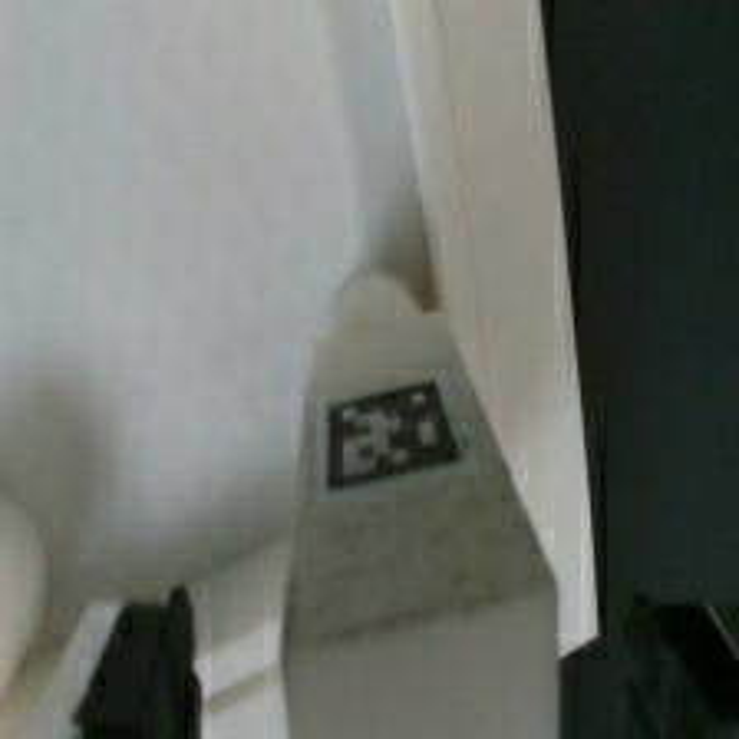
Input: How much extra depth does the surface at 592,384 have over the surface at 506,631? No need to be exact.
Output: 10 cm
Input: How much extra depth does the surface at 192,420 have over the tagged leg at pixel 397,447? No need to be exact.
Output: 6 cm
Input: Quick one: depth of the surface at 113,107? No need to be exact.
Output: 13 cm
Input: How far does the surface at 328,51 lie from the point of view of this shot? No need to be exact.
Output: 13 cm
Input: Along the viewing direction, how far away is the surface at 420,272? No need to be exact.
Output: 14 cm
